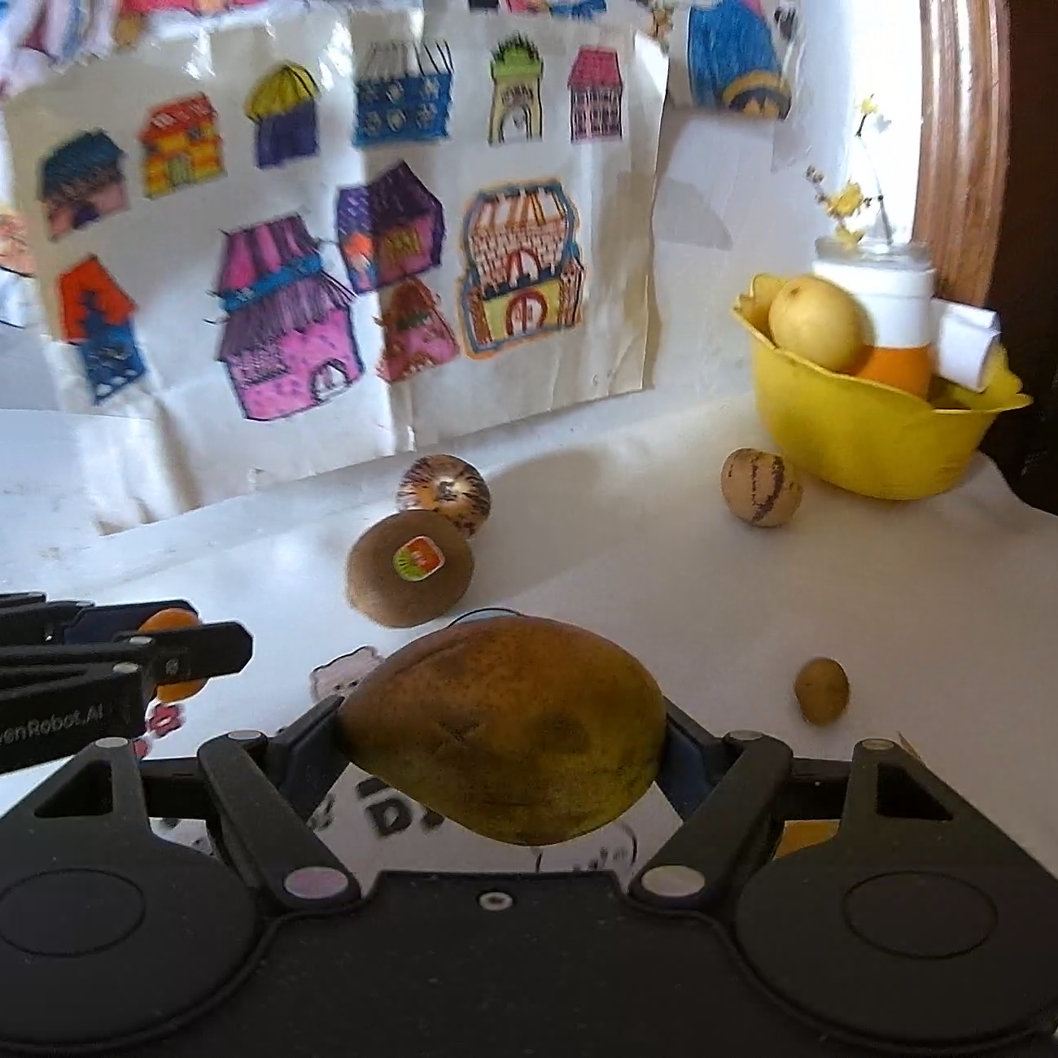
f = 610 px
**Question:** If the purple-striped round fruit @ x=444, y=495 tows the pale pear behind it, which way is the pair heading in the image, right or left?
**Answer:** left

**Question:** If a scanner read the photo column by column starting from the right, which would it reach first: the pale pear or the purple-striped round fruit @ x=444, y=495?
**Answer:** the pale pear

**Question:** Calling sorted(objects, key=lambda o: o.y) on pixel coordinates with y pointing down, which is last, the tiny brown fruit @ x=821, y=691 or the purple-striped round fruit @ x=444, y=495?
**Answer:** the tiny brown fruit

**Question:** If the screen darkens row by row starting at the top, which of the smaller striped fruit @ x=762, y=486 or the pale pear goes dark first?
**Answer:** the pale pear

